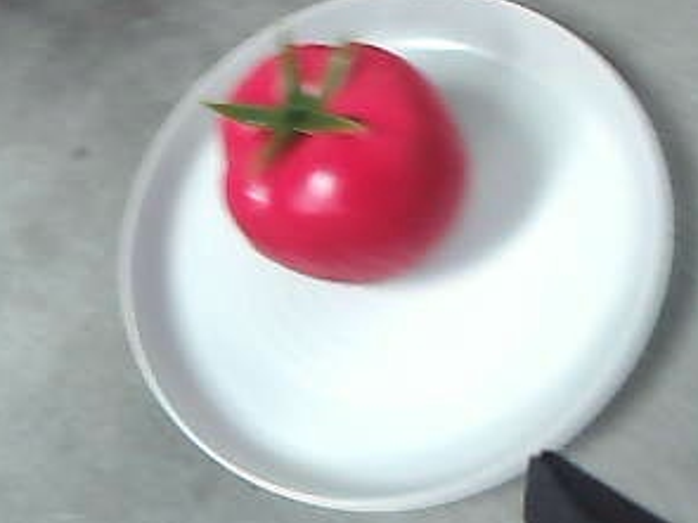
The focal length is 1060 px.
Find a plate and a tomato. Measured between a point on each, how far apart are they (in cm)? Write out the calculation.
Plate: at (405, 391), depth ~ 34.6 cm
Tomato: at (344, 147), depth ~ 31.6 cm
Gap in the image plane ~ 8.0 cm
Depth gap = 34.6 - 31.6 = 3.0 cm
Straight-line distance = sqrt(gap in the image plane**2 + depth gap**2) = sqrt(8.0**2 + 3.0**2) = 8.5 cm
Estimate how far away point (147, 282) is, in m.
0.39
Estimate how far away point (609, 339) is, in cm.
32.0
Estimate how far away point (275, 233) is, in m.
0.33
